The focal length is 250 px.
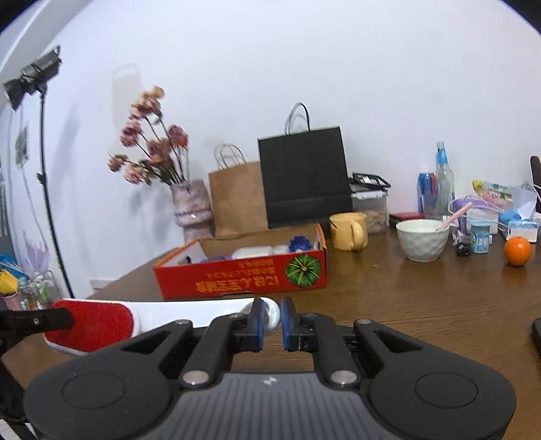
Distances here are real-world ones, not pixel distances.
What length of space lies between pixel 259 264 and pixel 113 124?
108.5cm

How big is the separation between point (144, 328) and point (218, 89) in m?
0.91

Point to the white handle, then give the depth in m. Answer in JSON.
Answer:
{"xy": [202, 311], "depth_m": 0.149}

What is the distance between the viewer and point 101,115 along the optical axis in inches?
36.76

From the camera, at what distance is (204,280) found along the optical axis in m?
0.45

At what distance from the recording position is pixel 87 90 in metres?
0.91

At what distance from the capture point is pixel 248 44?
71.6cm

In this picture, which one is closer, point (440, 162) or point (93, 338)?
point (93, 338)

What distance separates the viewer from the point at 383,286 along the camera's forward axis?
0.39m

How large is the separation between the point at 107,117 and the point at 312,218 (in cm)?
109.5

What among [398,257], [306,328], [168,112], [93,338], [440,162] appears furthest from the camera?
[168,112]

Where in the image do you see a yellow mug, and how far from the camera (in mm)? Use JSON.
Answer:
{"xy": [348, 229], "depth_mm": 587}

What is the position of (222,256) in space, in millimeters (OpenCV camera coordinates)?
(-131, 33, 669)

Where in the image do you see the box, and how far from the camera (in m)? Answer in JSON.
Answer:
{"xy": [236, 281], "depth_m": 0.440}

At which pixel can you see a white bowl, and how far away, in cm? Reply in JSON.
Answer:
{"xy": [422, 238], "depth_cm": 41.9}

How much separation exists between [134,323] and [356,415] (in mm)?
167

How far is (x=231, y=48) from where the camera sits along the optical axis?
73.1cm

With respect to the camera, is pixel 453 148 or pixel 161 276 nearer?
pixel 161 276

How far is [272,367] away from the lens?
0.839 ft

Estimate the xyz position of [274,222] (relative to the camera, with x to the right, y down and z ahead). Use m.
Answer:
(0.008, -0.065, 0.770)

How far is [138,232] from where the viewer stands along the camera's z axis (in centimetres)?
105.0
